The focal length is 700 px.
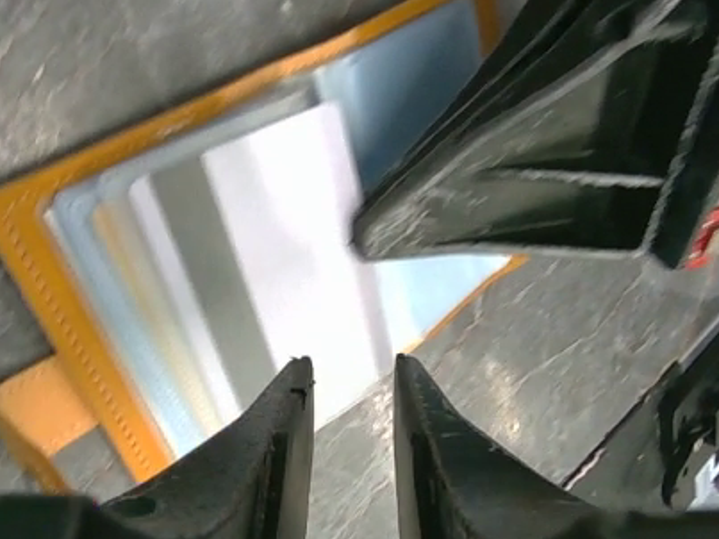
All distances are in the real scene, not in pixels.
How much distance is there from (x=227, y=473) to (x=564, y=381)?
0.25 m

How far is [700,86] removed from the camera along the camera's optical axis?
0.17 m

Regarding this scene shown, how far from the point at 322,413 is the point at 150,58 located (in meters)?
0.11

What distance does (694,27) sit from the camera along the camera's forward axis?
6.25 inches

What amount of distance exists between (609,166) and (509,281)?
0.09 metres

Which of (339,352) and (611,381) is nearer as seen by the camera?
(339,352)

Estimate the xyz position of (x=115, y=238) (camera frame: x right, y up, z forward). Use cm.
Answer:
(-5.4, 0.7, 15.3)

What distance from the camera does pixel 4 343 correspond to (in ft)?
0.50

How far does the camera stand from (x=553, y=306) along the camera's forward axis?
0.29 metres

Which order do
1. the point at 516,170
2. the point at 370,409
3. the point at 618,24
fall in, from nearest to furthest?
1. the point at 618,24
2. the point at 516,170
3. the point at 370,409

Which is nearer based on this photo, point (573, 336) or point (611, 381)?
point (573, 336)

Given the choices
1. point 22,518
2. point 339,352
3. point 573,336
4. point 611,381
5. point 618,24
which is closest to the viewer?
point 22,518

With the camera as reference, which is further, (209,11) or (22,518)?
(209,11)

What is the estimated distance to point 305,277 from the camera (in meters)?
0.19

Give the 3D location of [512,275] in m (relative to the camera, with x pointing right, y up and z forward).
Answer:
(0.059, -0.003, 0.269)

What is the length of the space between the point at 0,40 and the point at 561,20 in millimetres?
126

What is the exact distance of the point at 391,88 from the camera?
0.658 feet

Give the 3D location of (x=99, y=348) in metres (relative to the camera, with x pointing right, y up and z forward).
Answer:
(-0.060, -0.018, 0.160)

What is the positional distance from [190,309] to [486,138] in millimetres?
83

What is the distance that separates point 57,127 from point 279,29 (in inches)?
2.44

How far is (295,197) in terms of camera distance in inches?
7.18

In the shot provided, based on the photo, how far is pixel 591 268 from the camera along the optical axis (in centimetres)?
30.6

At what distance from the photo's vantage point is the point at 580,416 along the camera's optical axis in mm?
328
